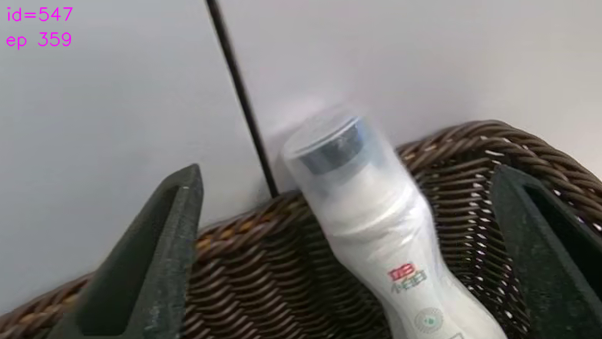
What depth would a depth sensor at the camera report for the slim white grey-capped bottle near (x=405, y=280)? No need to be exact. 193 mm
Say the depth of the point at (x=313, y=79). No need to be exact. 204 mm
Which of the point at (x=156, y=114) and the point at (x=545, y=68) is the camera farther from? The point at (x=545, y=68)
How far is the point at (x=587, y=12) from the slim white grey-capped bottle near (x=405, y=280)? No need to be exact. 156 mm
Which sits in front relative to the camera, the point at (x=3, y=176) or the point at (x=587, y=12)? The point at (x=3, y=176)
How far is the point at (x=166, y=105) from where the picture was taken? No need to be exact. 188 mm
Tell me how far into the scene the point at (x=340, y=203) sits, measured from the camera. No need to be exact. 195 mm
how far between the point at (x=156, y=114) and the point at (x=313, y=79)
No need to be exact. 64 mm
